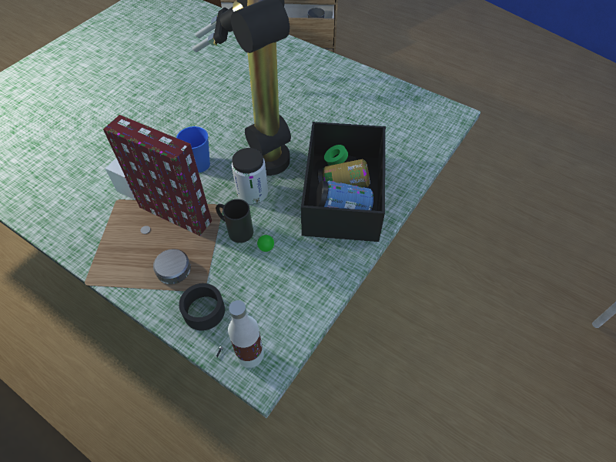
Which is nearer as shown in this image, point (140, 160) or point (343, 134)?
point (140, 160)

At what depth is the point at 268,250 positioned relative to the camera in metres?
1.204

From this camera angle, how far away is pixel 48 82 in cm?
162.0

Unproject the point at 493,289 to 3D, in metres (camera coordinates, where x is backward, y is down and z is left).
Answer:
(-1.931, 0.236, -0.744)

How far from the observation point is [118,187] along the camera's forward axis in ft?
4.318

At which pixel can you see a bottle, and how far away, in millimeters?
[245, 336], 929 millimeters

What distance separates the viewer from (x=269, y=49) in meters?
1.062

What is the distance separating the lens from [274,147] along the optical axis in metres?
1.305

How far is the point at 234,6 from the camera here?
1284 mm

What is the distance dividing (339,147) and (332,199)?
25.6cm

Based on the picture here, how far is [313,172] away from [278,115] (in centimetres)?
20.8

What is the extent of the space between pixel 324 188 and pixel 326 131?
26.4 centimetres

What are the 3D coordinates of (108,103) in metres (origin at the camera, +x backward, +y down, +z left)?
(-1.556, -0.411, 0.644)

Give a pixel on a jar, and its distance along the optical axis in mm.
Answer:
(249, 175), 1215 mm

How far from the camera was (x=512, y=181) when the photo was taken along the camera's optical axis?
226.1 cm

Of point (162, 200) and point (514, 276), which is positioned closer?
point (162, 200)

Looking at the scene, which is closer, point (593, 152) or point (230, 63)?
point (230, 63)

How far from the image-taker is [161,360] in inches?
69.64

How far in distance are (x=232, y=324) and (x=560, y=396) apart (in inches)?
52.85
